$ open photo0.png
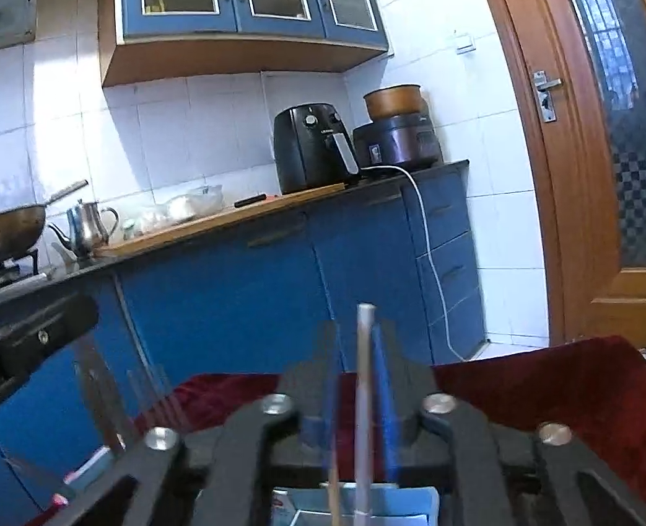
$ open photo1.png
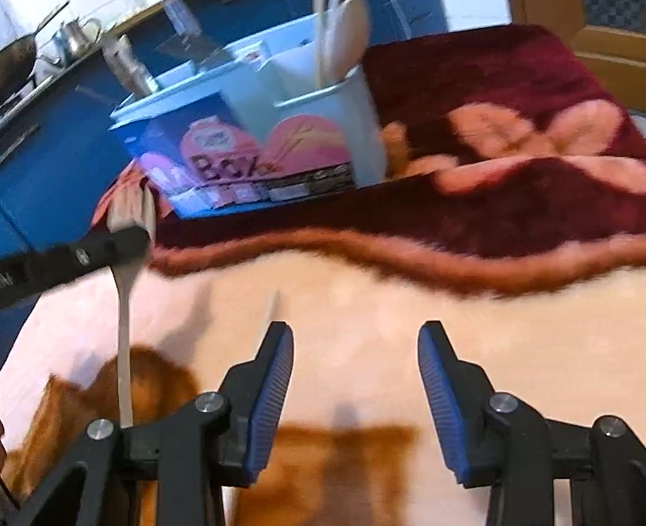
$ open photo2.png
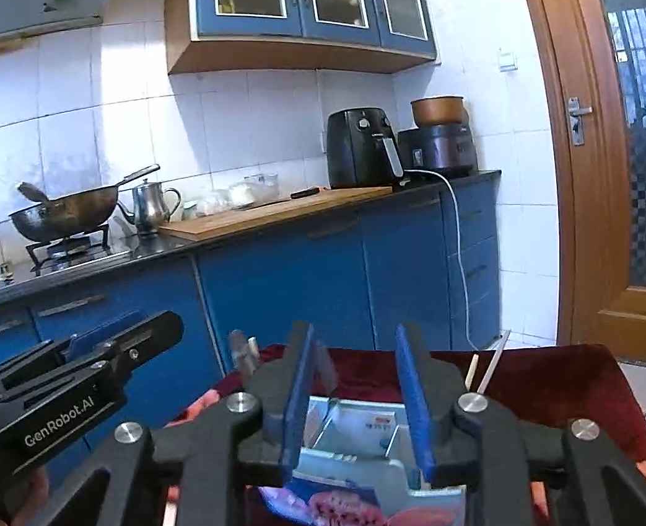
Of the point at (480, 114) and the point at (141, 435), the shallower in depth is the point at (141, 435).
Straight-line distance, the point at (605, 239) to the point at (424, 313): 75.1 cm.
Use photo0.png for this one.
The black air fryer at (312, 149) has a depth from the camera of 114.3 cm.
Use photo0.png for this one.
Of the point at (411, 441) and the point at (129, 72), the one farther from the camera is the point at (129, 72).
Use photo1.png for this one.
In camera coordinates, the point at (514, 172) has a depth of 20.1 cm.
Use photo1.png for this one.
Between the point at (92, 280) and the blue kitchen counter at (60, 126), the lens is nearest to the point at (92, 280).
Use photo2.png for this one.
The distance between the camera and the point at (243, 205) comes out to 112.7 cm.
